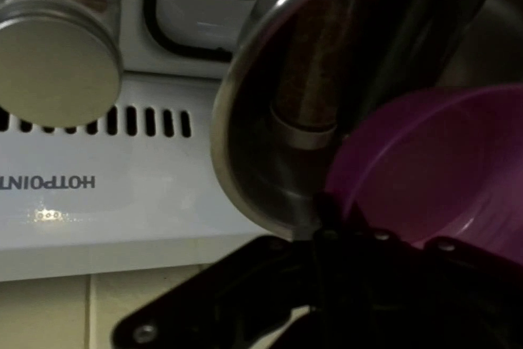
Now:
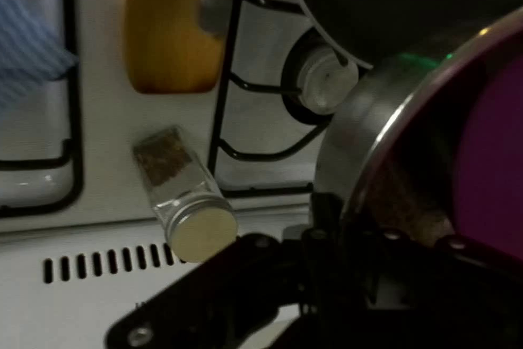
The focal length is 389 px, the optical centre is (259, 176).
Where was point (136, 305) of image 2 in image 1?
[3, 179]
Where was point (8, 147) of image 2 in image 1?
out of view
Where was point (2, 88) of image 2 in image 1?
out of view
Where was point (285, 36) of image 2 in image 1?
out of view
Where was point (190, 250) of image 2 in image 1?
[25, 101]
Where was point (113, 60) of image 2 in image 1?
out of view
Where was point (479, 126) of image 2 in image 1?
out of view
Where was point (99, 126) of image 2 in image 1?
out of view
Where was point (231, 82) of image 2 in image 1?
out of view
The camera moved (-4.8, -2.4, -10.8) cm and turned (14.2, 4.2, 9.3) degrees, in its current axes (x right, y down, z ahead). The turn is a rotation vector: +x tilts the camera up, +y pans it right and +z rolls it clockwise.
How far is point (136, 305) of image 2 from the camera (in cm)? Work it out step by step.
In image 1: (3, 179)
Lens distortion: small
With the camera's turn undone = (3, 179) rotated by (-14.2, -4.2, -9.3) degrees = (-42, 329)
Disparity in x = -42 - 136 = -178 px
Pixels from centre = -42 - 259 = -301 px
Depth = (focal length * move right - pixels from centre * move ahead) / disparity = (389 * (-4.8) - (-301) * (-10.8)) / (-178) = (-1867.2 - 3250.8) / (-178) = -5118 / (-178) = 28.8 cm
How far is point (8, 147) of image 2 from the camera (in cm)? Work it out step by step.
In image 1: out of view, so can't triangulate
Estimated depth ~ 26.2 cm
